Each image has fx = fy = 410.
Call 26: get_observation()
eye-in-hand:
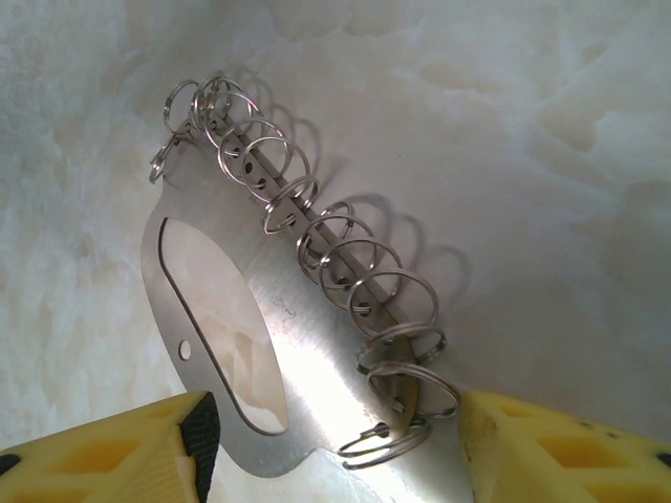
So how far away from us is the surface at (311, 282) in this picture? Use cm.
It's 13 centimetres away.
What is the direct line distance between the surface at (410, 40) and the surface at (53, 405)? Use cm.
roughly 24 centimetres
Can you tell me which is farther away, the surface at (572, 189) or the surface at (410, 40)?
The farther one is the surface at (410, 40).
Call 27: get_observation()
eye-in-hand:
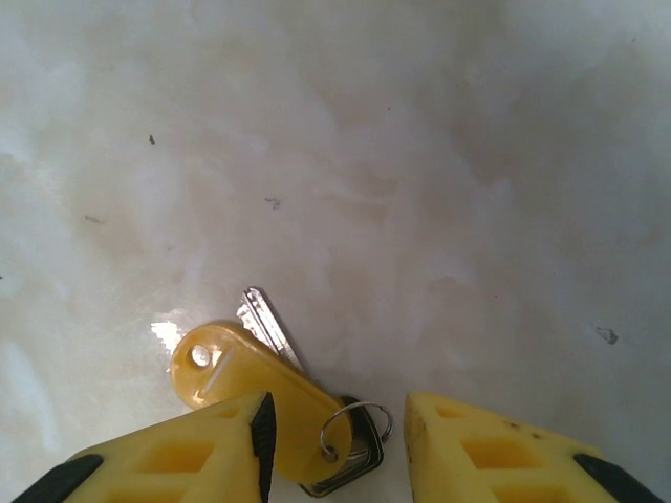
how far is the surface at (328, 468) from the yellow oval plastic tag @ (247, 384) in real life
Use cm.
Approximately 3 centimetres.
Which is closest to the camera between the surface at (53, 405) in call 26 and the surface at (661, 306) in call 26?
That would be the surface at (661, 306) in call 26.
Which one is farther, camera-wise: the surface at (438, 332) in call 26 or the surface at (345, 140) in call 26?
The surface at (345, 140) in call 26 is further away.
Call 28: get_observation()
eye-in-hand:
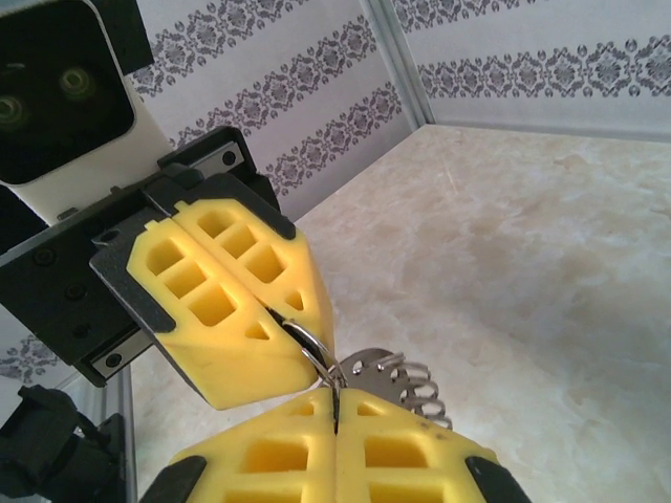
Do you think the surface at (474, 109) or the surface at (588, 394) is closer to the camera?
The surface at (588, 394) is the nearer one.
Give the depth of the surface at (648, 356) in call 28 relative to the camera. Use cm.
The surface at (648, 356) in call 28 sits about 31 centimetres away.
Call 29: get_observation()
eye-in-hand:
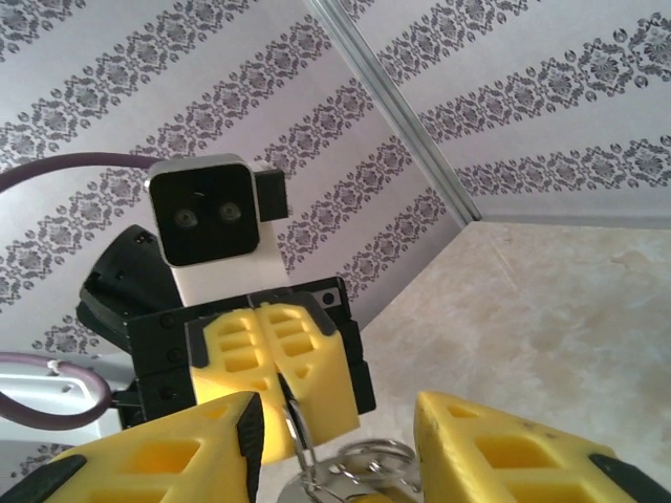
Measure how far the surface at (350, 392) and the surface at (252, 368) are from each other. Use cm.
That's roughly 3 centimetres.
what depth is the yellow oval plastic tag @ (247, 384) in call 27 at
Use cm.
It's 10 centimetres away.
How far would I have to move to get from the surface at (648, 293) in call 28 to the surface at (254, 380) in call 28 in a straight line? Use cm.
Just about 37 centimetres.
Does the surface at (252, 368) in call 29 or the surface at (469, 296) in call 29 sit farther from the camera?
The surface at (469, 296) in call 29 is the farther one.
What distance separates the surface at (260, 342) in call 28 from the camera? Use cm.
Roughly 10 centimetres.
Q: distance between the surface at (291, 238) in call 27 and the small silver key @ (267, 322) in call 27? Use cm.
Approximately 2 centimetres.
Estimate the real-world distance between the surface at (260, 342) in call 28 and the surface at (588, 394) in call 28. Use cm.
That's roughly 30 centimetres.
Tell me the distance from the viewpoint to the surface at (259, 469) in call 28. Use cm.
7 centimetres.
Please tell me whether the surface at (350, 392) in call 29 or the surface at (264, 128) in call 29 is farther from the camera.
The surface at (264, 128) in call 29.
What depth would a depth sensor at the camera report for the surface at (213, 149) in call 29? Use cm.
The surface at (213, 149) in call 29 sits about 72 centimetres away.
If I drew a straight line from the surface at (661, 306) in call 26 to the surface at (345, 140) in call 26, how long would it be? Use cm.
approx 9 centimetres
